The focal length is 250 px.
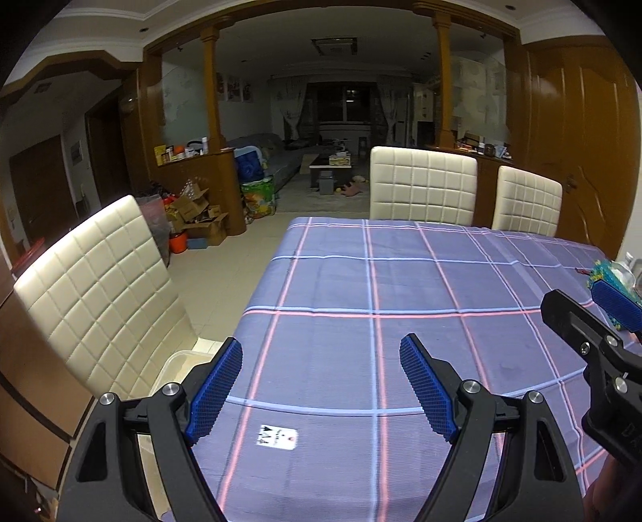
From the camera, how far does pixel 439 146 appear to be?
1737 mm

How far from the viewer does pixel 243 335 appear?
1.181 feet

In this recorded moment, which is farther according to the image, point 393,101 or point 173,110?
point 393,101

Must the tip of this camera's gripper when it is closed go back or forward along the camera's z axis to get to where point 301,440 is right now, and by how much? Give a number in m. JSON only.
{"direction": "forward", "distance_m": 0.096}

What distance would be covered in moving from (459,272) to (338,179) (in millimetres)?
3159

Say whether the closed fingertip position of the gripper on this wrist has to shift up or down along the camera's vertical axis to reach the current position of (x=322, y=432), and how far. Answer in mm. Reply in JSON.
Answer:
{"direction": "down", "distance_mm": 144}

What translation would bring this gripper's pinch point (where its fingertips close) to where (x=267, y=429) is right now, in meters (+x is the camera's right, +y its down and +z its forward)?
(-0.062, 0.145, 0.106)

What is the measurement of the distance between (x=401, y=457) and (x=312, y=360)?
0.174 metres

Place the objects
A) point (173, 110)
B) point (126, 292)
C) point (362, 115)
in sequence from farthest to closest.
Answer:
point (362, 115), point (173, 110), point (126, 292)

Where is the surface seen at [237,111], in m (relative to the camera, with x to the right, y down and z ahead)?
(-1.485, -2.850, 3.507)

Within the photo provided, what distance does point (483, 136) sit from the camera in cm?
176.3

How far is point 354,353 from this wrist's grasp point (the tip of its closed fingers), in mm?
216

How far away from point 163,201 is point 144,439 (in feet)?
7.560

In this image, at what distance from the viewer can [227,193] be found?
2.181m

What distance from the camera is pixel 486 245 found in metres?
0.568

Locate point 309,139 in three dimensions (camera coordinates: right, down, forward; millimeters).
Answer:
(-271, -3236, 5351)

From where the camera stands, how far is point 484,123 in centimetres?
167.0

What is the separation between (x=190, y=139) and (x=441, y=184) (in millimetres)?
2543

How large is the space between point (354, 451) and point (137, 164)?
9.751 ft

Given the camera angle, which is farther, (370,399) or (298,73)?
(298,73)

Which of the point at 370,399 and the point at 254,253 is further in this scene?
the point at 254,253

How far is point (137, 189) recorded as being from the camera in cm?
208.1

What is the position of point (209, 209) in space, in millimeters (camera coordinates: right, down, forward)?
(-1084, -615, 2168)

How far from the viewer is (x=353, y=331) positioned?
360 mm

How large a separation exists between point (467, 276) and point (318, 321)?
0.333 m

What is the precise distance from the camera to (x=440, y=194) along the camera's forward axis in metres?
0.761

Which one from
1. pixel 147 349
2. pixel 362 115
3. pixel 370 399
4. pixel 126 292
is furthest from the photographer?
pixel 362 115
